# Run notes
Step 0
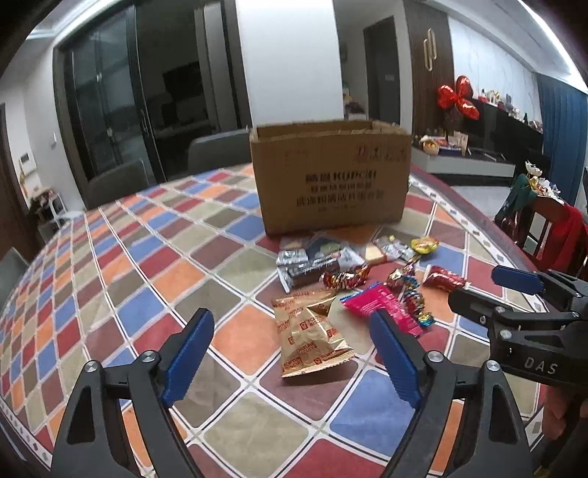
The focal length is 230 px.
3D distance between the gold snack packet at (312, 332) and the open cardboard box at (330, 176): 21 centimetres
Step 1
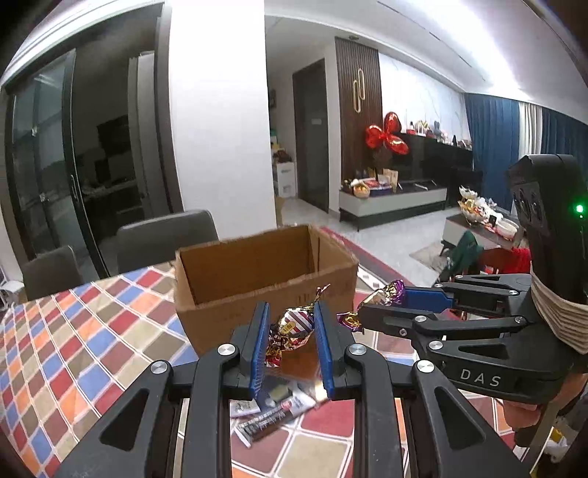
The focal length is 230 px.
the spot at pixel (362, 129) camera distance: 229 centimetres
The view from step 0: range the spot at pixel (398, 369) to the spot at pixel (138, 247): 47 centimetres
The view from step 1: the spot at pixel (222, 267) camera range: 36 centimetres
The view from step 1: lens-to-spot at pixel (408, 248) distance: 206 centimetres
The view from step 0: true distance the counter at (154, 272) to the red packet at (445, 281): 42 centimetres
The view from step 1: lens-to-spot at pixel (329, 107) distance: 229 centimetres
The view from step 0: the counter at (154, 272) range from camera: 31 centimetres
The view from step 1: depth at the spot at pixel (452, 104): 271 centimetres
